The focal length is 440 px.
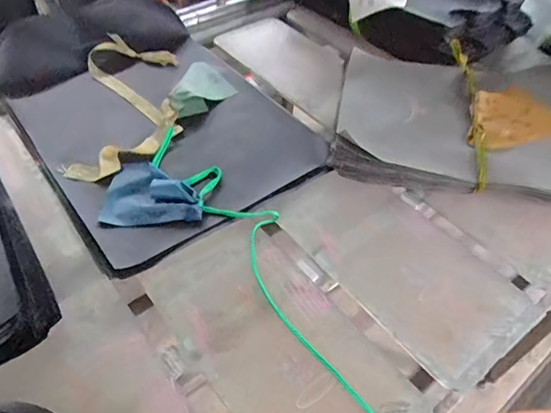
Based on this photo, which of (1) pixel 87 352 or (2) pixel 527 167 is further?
(2) pixel 527 167

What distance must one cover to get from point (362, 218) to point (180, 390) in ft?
1.185

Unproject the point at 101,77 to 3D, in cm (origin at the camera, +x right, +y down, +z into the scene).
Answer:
(-36.2, -26.8, 92.3)

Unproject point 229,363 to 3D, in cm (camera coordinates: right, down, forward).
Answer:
(-5.7, 19.5, 55.0)

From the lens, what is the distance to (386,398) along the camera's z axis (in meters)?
0.521

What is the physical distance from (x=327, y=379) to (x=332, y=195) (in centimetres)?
29.6

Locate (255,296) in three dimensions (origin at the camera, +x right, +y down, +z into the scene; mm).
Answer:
(-28, 123, 607)

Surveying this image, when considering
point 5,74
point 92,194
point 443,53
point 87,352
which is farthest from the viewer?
point 443,53

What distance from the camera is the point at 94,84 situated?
2.977 feet

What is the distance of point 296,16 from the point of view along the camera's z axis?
1.136 metres

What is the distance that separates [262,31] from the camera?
1.112m

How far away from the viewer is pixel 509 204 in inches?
26.92

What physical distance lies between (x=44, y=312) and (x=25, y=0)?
5.096 ft

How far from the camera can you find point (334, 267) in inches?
25.15

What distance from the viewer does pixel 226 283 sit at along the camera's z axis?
2.030 ft

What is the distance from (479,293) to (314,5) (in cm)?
86.9

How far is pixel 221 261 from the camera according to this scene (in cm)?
63.7

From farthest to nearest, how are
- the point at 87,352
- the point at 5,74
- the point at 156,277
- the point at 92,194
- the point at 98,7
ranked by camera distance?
the point at 98,7, the point at 5,74, the point at 92,194, the point at 156,277, the point at 87,352

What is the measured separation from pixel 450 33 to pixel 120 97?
0.670 metres

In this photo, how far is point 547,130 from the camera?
0.752 m

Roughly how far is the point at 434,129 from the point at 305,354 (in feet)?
1.489

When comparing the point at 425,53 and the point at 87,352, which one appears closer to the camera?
the point at 87,352

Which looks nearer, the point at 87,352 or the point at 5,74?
the point at 87,352
